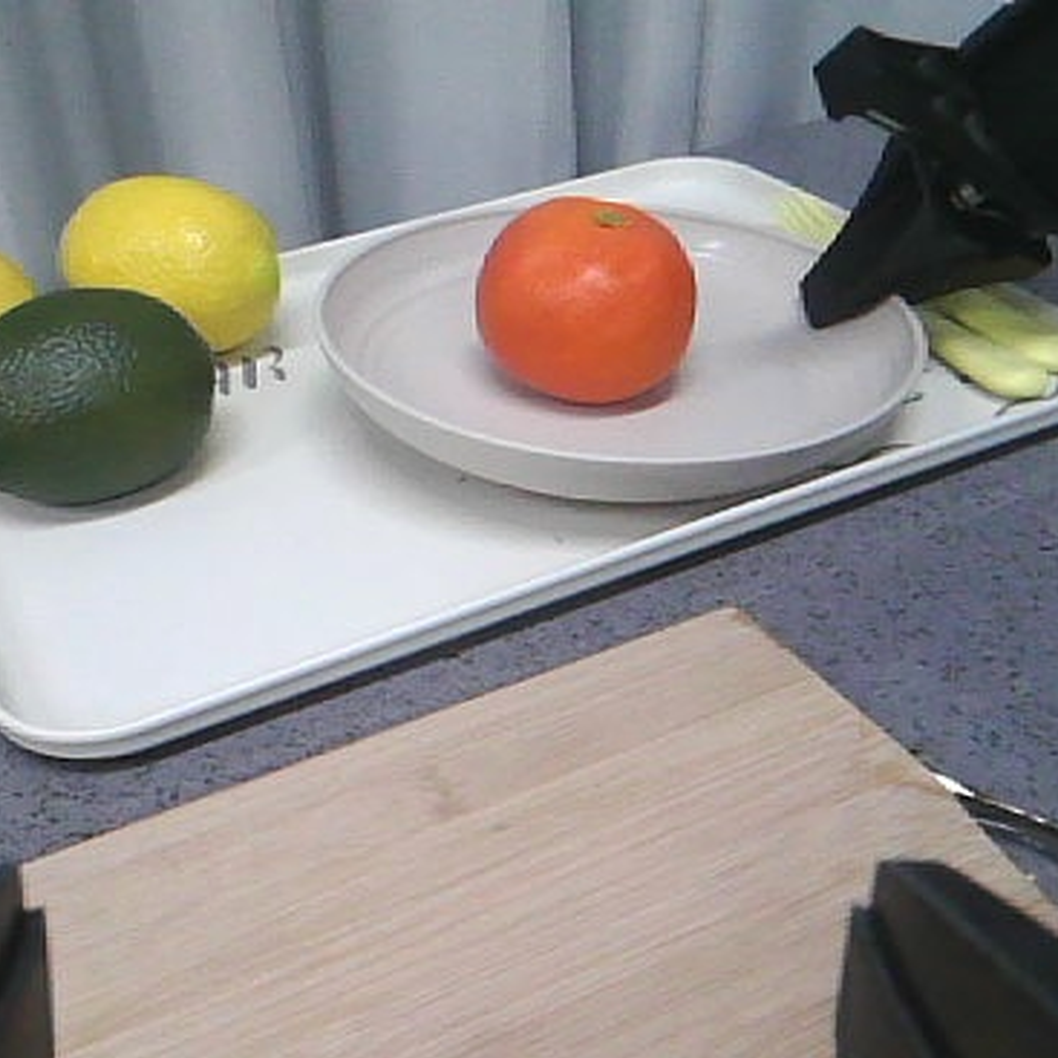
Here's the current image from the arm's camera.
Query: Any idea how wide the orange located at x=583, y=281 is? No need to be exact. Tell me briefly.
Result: Something like 70 millimetres.
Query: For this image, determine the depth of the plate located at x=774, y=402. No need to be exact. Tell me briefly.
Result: Its depth is about 476 millimetres.
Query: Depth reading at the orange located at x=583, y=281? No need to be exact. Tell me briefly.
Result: About 435 millimetres from the camera.
